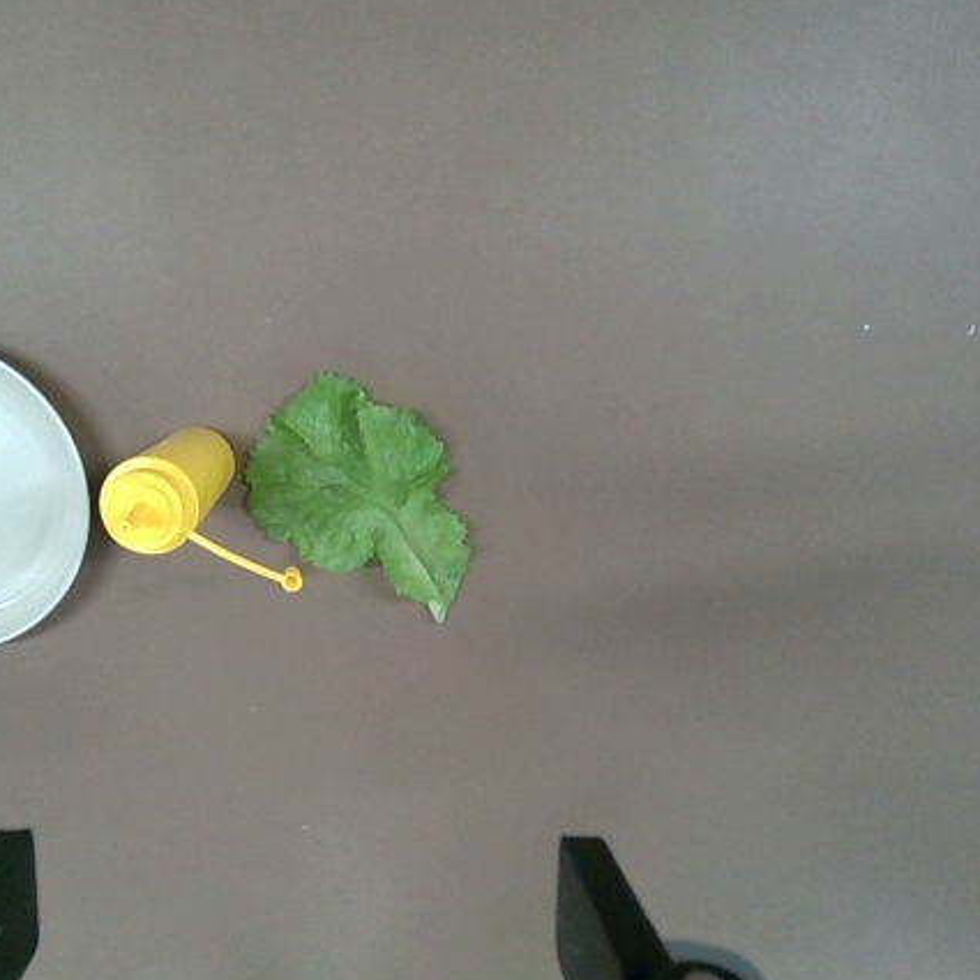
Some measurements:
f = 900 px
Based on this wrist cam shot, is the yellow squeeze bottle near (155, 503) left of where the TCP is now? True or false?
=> true
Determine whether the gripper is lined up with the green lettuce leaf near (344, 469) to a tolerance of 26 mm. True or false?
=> false
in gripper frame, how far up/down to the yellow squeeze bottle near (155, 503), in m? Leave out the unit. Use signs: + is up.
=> 0.044
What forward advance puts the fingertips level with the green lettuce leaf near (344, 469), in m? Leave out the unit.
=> 0.391
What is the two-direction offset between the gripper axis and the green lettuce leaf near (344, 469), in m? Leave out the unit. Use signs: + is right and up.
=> 0.003, 0.053
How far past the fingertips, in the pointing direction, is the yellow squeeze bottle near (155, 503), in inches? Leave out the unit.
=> 10.0
